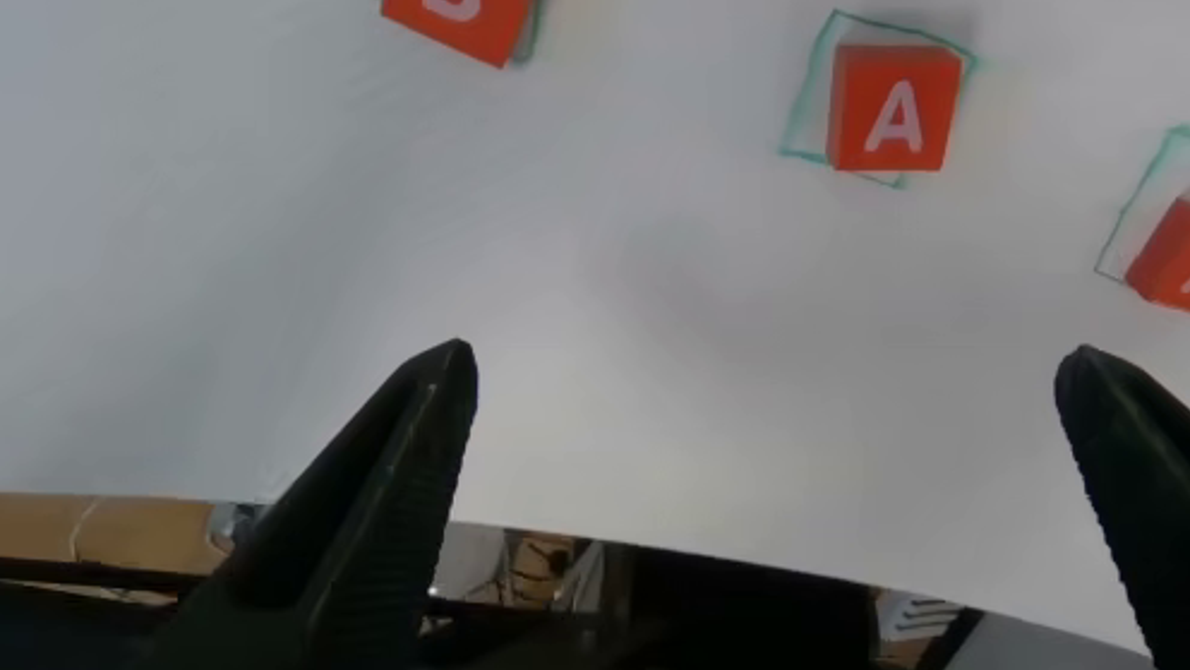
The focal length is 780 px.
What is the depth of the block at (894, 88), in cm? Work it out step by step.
Actual size ~ 3.0 cm
Edges: (893, 168), (896, 45)
Size in the image = sqrt((896 - 893)**2 + (168 - 45)**2) = 123 px
Distance = focal length * actual size / size in the image = 780 * 3.0 / 123 = 19.0 cm
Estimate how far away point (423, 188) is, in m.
0.220
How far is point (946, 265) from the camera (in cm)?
24.4
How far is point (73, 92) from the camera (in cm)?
20.0
